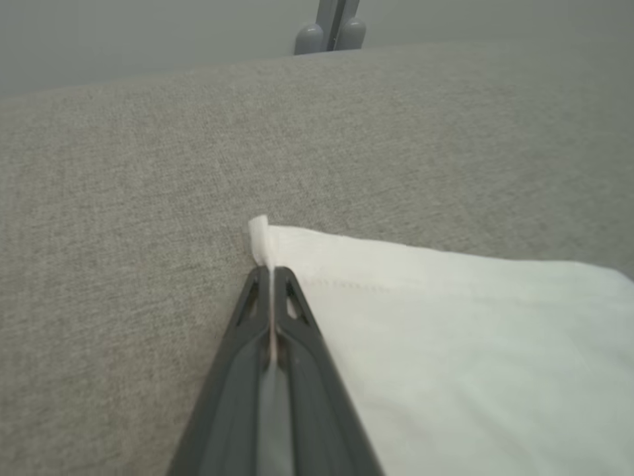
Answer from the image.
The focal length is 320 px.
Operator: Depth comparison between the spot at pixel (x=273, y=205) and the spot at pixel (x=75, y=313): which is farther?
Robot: The spot at pixel (x=273, y=205) is farther.
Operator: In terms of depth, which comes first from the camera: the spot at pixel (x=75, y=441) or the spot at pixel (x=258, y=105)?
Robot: The spot at pixel (x=75, y=441) is closer to the camera.
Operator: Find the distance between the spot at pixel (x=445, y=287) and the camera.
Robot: Approximately 11.5 cm.
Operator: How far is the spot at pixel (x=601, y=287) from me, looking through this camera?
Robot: About 12.5 cm from the camera.
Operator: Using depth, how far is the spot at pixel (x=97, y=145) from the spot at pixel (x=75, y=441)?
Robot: 10.7 cm
